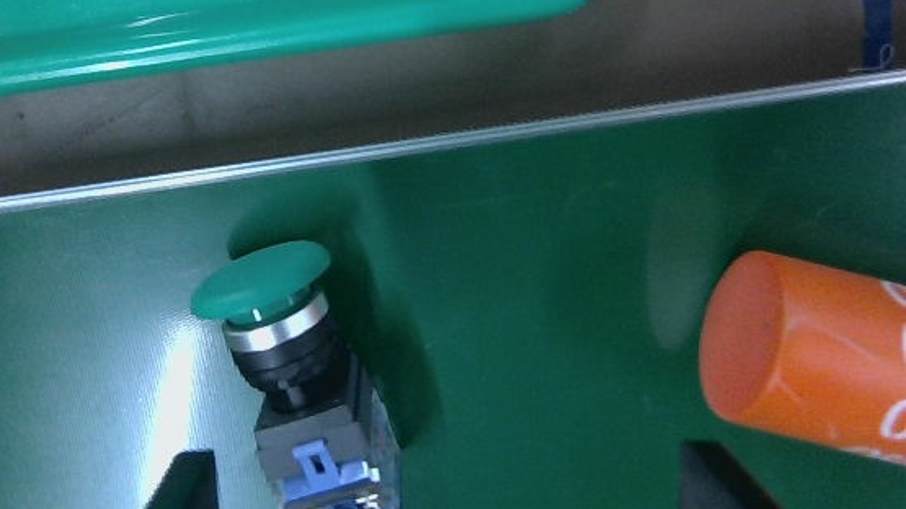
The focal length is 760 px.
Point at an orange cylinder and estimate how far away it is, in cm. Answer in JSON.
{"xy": [802, 345], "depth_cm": 18.5}
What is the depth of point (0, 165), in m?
0.286
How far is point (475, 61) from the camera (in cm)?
27.4
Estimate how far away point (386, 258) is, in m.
0.217
